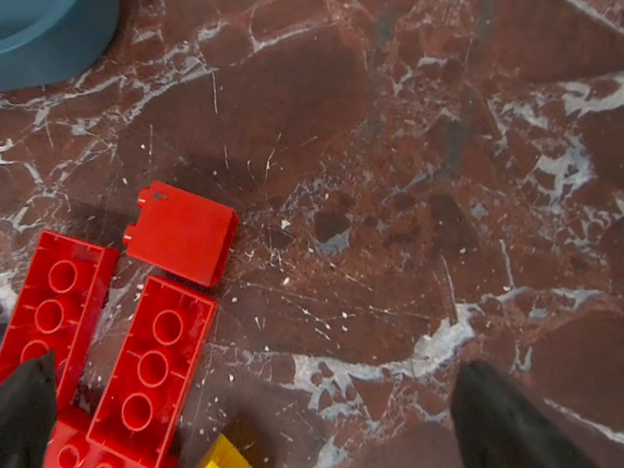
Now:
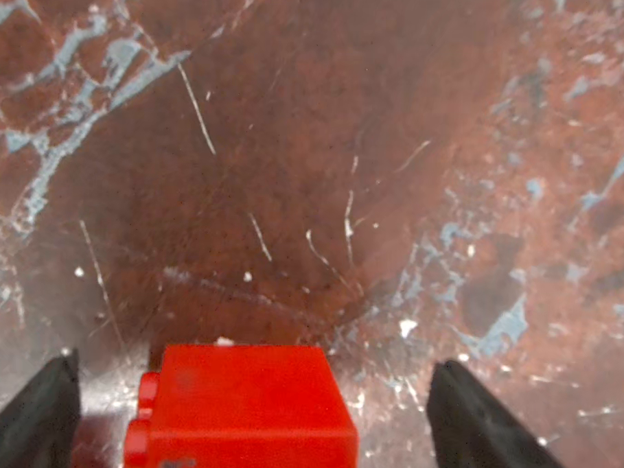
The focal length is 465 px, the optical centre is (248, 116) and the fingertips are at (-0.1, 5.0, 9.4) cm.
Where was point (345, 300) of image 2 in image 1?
[257, 199]
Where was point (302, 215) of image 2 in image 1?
[248, 152]
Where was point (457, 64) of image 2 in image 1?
[338, 106]
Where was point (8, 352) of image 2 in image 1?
[101, 172]
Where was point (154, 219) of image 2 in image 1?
[181, 133]
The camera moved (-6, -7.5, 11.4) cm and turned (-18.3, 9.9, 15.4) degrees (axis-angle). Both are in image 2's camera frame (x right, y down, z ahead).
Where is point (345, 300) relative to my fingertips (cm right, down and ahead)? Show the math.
Match in image 1: (257, 199)
Lens distortion: small
With the camera's turn undone = (257, 199) rotated by (18.3, -9.9, -15.4) degrees = (178, 56)
Parallax in y = 56 - 300 = -244 px
Pixels from centre = 56 - 116 = -60 px
Depth = (focal length × move down - pixels from centre × move ahead) / parallax = (465 × (-7.5) - (-60) × 11.4) / (-244) = (-3487.5 - (-684)) / (-244) = -2803.5 / (-244) = 11.5 cm
Right of the camera ≈ 2.4 cm
Down from the camera ≈ 4.3 cm
From the fingertips = (right, down, depth) - fingertips = (2.4, 4.3, 11.5) - (-0.1, 5.0, 9.4) = (2.5, -0.7, 2.1) cm
Between the fingers? no
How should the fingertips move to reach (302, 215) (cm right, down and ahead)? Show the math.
Match in image 1: (248, 152)
Lens distortion: small
With the camera's turn undone = (248, 152) rotated by (18.3, -9.9, -15.4) degrees = (155, 12)
Parallax in y = 12 - 215 = -203 px
Pixels from centre = 12 - 116 = -104 px
Depth = (focal length × move down - pixels from centre × move ahead) / parallax = (465 × (-7.5) - (-104) × 11.4) / (-203) = (-3487.5 - (-1185.6)) / (-203) = -2301.9 / (-203) = 11.3 cm
Right of the camera ≈ 1.3 cm
Down from the camera ≈ 2.2 cm
From the fingertips = (right, down, depth) - fingertips = (1.3, 2.2, 11.3) - (-0.1, 5.0, 9.4) = (1.4, -2.8, 1.9) cm
Between the fingers? no
